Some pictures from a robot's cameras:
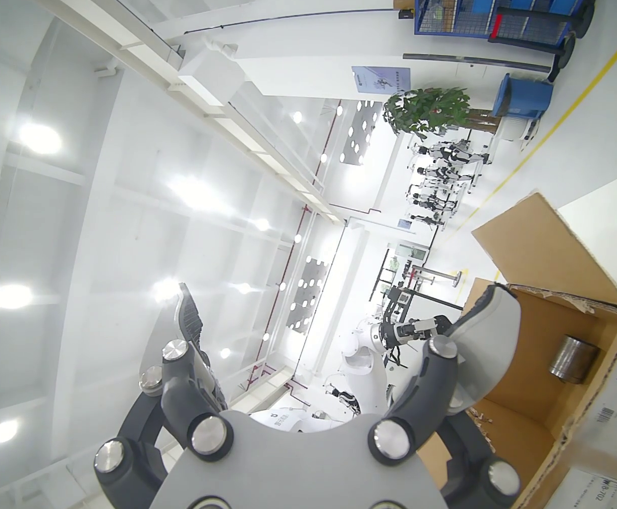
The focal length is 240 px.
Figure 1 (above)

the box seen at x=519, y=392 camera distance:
0.43m
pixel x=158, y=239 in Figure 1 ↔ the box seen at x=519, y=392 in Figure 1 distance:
3.79m
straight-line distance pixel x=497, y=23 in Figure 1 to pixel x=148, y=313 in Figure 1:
5.00m
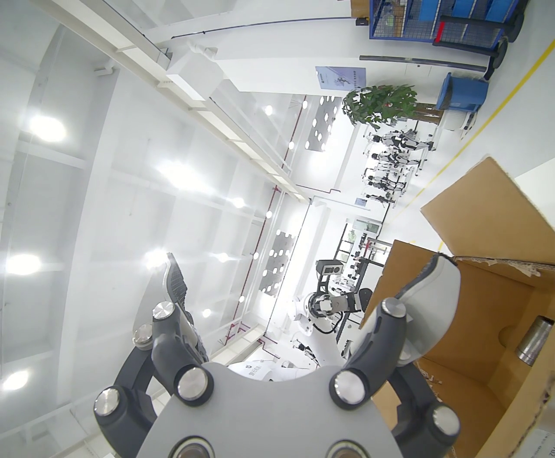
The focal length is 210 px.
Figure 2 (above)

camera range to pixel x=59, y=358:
2.62m
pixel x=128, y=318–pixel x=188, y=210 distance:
1.99m
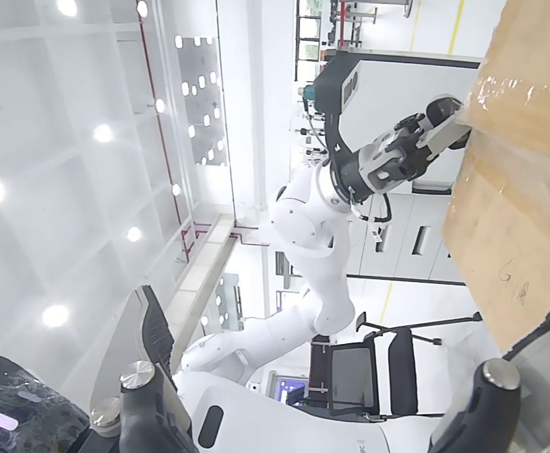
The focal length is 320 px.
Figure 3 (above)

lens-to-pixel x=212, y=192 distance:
6.33m
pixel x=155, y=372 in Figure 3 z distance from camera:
0.09m
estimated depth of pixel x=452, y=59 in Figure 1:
2.18m
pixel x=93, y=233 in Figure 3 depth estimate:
4.17m
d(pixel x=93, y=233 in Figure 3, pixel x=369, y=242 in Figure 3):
4.00m
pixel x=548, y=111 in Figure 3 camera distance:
0.18m
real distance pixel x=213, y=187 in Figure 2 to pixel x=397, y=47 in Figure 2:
3.54m
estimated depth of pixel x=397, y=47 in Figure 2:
2.08m
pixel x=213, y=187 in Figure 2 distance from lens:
4.26m
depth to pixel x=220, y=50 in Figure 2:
2.73m
